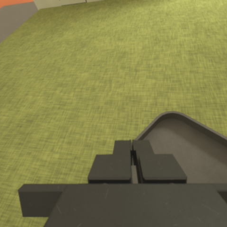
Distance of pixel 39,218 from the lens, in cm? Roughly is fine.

18

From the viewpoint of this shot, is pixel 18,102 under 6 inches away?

No.

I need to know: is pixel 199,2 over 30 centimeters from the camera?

Yes.

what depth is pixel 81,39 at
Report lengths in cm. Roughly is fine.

45

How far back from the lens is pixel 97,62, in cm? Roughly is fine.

36

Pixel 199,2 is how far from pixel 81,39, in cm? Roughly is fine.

37

